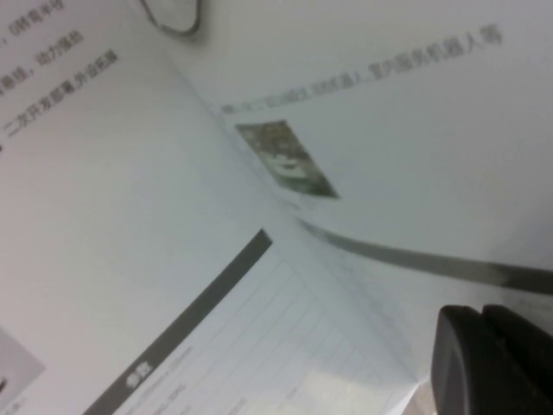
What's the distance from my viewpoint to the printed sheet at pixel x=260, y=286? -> It's about 19.9 centimeters away.
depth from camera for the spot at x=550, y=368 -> That's 8.5 centimeters.
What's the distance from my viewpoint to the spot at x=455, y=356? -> Somewhere near 9.6 centimeters.
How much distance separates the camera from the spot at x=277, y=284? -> Its depth is about 20.4 centimeters.
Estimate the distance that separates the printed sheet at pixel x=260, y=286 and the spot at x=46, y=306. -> The distance is about 7.6 centimeters.
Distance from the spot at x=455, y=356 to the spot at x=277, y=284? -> Roughly 11.2 centimeters.
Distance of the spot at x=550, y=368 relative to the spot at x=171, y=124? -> Close to 13.4 centimeters.
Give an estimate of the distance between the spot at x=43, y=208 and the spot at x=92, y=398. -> Roughly 6.1 centimeters in a straight line.
